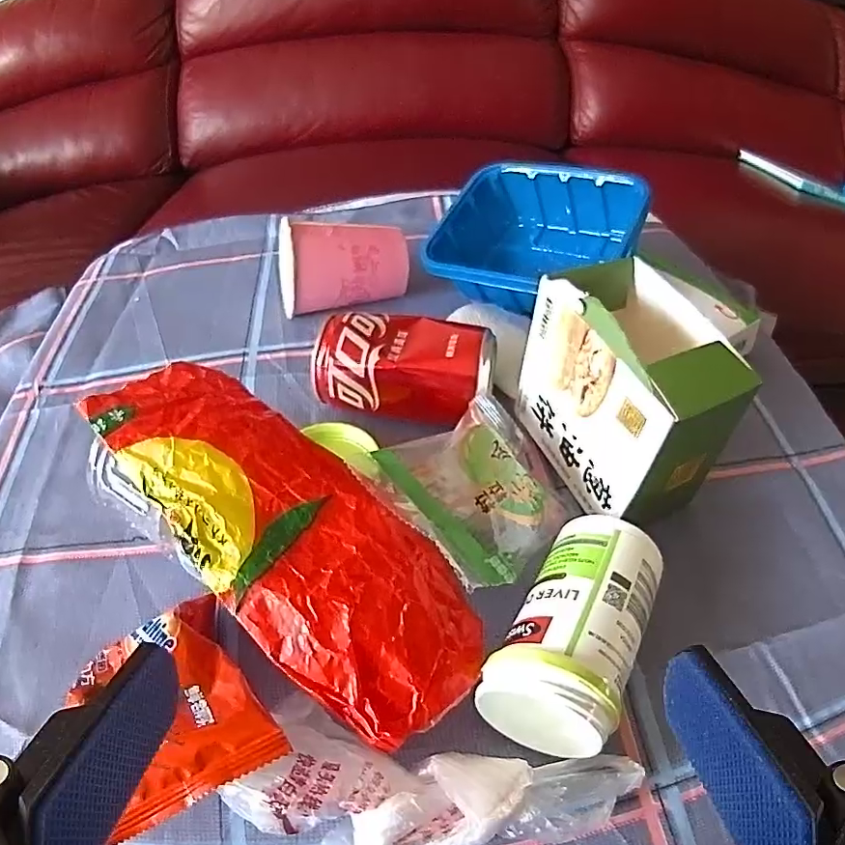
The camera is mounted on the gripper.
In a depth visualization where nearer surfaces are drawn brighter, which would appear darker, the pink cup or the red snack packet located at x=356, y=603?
The pink cup.
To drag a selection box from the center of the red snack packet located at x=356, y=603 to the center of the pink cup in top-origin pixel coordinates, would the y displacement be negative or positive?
Negative.
